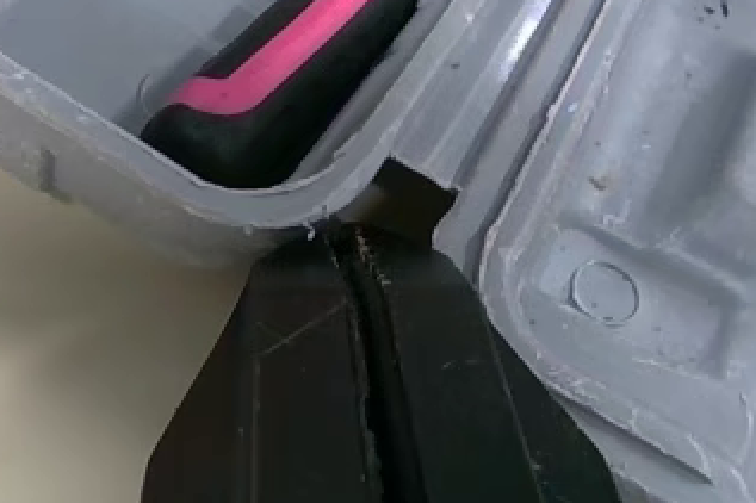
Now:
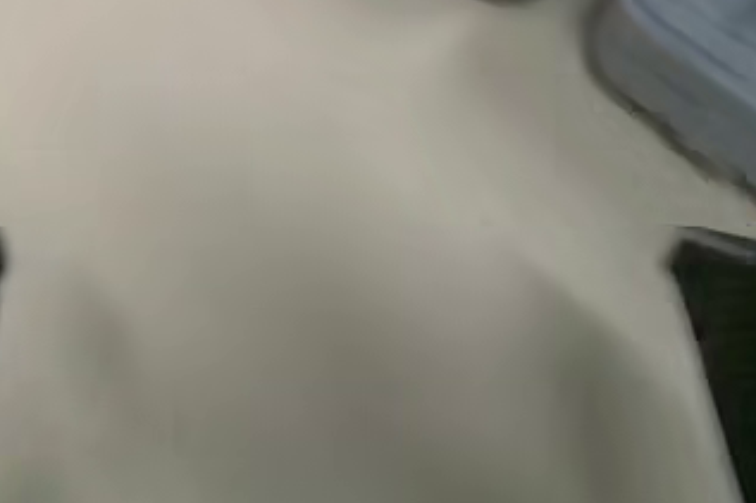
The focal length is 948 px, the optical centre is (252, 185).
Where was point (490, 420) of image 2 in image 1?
out of view
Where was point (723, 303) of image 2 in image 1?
on the gripper
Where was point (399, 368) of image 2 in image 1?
out of view
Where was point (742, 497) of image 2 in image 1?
on the gripper
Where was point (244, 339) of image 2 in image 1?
out of view
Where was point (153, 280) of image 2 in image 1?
out of view
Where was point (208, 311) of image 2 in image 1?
out of view
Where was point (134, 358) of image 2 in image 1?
out of view
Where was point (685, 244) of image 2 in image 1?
on the gripper
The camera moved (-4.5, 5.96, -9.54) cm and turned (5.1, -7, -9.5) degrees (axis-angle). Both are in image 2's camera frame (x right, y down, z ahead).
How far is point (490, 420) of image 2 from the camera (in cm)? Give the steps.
Match in image 1: out of view, so can't triangulate
Estimated depth ≈ 14.6 cm
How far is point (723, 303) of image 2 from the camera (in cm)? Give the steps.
Match in image 1: it moves with the camera, so can't triangulate
Estimated depth ≈ 9.3 cm
